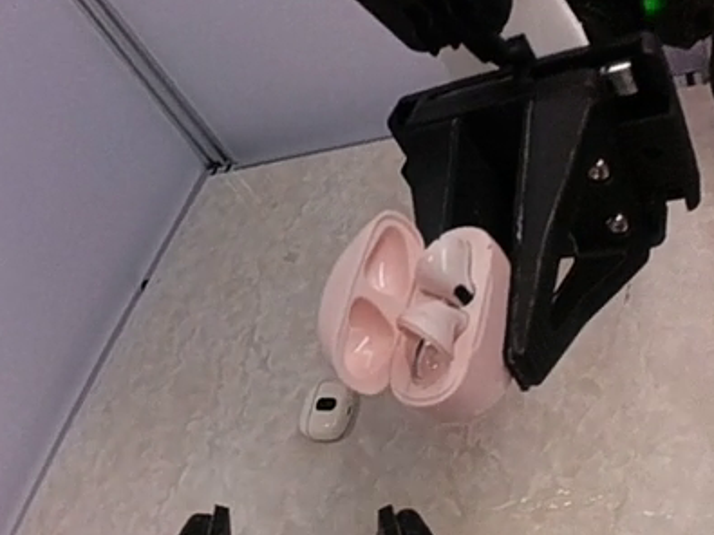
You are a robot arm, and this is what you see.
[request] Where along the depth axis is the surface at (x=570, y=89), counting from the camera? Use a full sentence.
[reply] The z-distance from the camera to the surface at (x=570, y=89) is 176 millimetres.
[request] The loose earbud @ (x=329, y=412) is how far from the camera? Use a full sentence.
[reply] In this image, the depth of the loose earbud @ (x=329, y=412) is roughly 526 millimetres.
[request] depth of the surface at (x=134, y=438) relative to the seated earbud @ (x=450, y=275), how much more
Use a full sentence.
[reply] The depth offset of the surface at (x=134, y=438) relative to the seated earbud @ (x=450, y=275) is 487 millimetres.
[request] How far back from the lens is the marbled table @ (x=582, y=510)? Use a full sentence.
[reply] The image puts the marbled table @ (x=582, y=510) at a depth of 395 millimetres.
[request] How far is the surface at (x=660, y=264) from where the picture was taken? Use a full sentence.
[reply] Seen from the camera, the surface at (x=660, y=264) lies at a depth of 485 millimetres.
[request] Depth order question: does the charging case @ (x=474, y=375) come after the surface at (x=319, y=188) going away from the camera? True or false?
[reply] false
